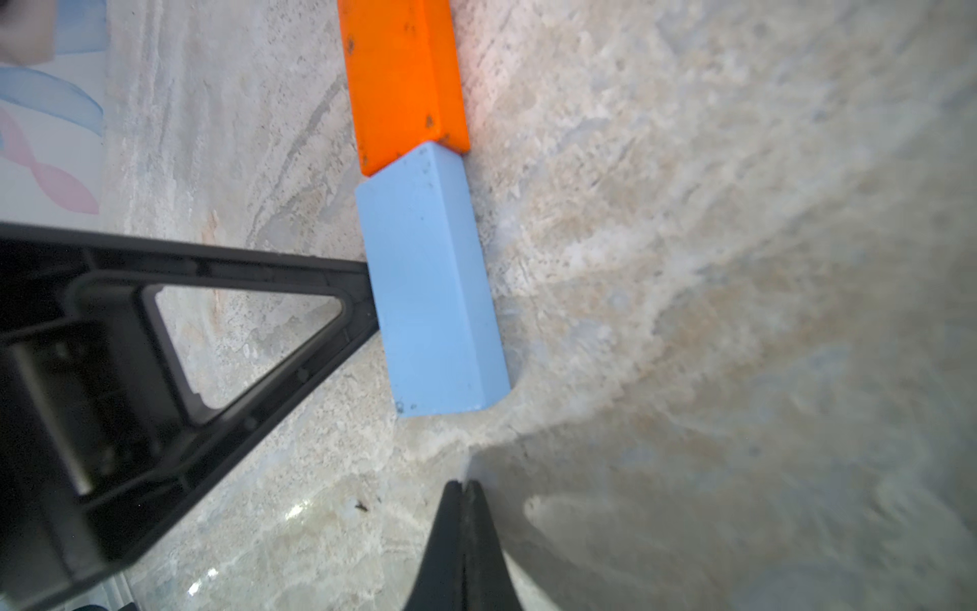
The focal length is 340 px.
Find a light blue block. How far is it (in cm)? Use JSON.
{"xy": [439, 327], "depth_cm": 8.3}
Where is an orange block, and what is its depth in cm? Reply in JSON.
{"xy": [398, 34], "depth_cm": 8.4}
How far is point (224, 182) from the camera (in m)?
0.16
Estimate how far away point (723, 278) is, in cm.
6.5
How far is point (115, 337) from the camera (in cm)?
7.2
